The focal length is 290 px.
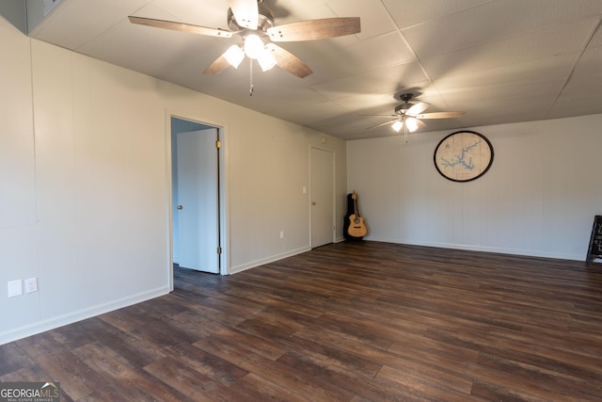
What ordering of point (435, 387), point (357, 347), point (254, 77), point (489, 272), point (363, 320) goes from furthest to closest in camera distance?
point (489, 272)
point (254, 77)
point (363, 320)
point (357, 347)
point (435, 387)

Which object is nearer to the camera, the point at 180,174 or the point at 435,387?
the point at 435,387

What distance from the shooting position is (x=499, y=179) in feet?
17.0

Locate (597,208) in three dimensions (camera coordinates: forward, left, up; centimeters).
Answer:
(451, -461, -12)

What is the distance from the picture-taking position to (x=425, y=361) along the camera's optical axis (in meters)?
1.94

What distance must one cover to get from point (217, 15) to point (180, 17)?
279 millimetres

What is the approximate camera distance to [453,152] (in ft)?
18.1

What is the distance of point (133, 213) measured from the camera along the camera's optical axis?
2.92 metres

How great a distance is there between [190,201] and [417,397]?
3.59 metres

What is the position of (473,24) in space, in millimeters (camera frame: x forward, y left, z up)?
(2035, -1209, 1239)

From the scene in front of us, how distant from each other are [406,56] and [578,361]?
2574 mm

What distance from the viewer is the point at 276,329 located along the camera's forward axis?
239cm

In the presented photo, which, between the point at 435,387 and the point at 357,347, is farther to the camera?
the point at 357,347

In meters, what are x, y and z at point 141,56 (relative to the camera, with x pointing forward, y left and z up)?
(2.57, 1.41, 1.28)

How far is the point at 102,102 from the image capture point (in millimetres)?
2684

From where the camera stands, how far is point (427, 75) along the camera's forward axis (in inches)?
117

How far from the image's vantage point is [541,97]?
12.0 feet

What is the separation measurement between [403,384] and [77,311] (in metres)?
2.70

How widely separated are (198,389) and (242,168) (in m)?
2.88

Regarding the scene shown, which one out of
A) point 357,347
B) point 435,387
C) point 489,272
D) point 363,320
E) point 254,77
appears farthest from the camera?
point 489,272

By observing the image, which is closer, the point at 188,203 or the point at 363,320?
the point at 363,320

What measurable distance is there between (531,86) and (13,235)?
16.8 feet

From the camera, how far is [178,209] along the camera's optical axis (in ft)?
14.3
